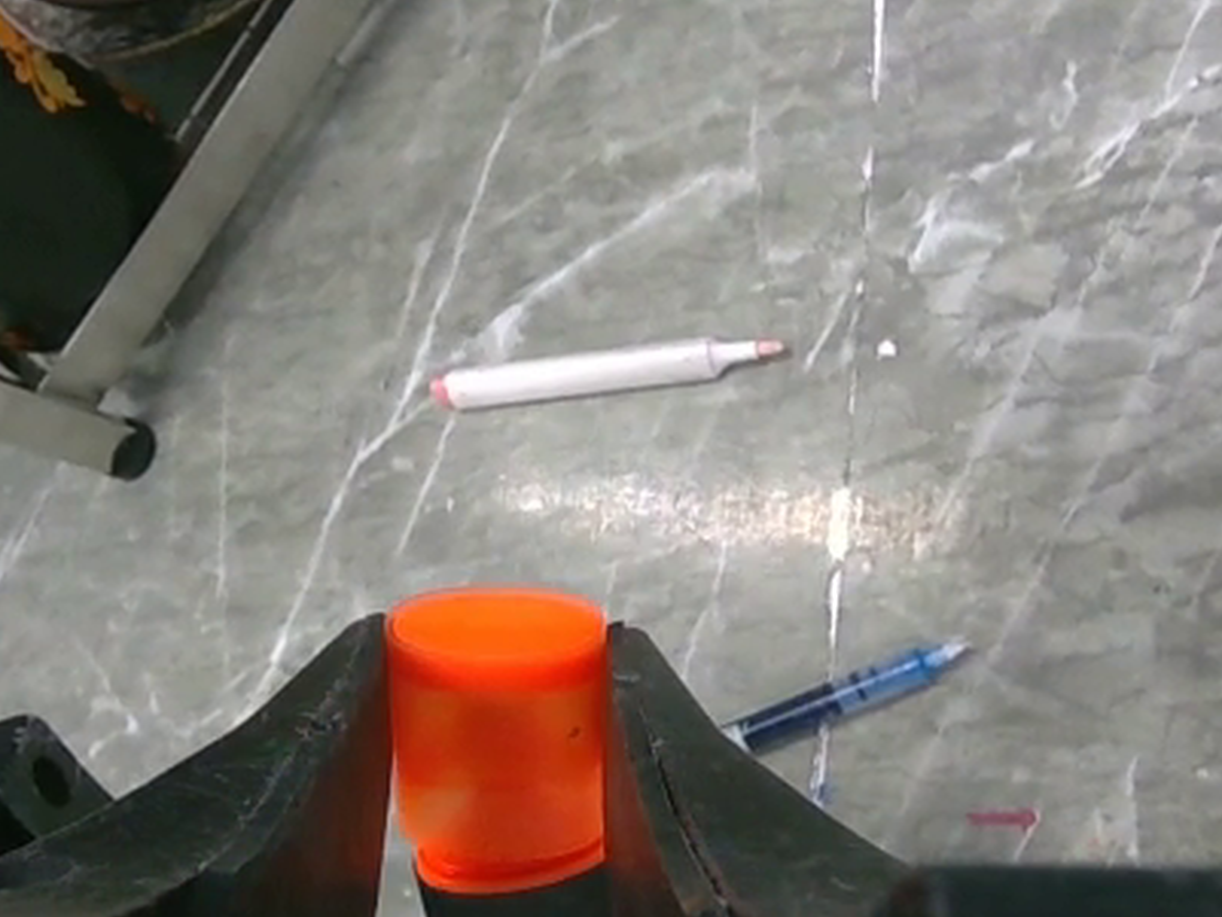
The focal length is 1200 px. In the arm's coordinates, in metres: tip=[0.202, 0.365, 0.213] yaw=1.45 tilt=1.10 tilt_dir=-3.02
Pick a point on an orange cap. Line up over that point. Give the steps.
Orange cap: at (498, 674)
Spot straight below the gripper: (496, 665)
Error right in the picture ≈ 0.007 m
Error up in the picture ≈ -0.002 m
Picture right, in the arm's axes = (cos(yaw), sin(yaw)) = (cos(1.45), sin(1.45)) = (0.121, 0.993)
Picture up, in the arm's axes = (-sin(yaw), cos(yaw)) = (-0.993, 0.121)
Move = error right · picture right + error up · picture up = 0.007 · (0.121, 0.993) + (-0.002) · (-0.993, 0.121) = (0.003, 0.007) m
New position = tip + move = (0.202, 0.365) + (0.003, 0.007) = (0.205, 0.372) m
Length of the move = √(0.003² + 0.007²) = 0.008 m
Already lined up (within 0.02 m)? 0.008 < 0.02, so yes
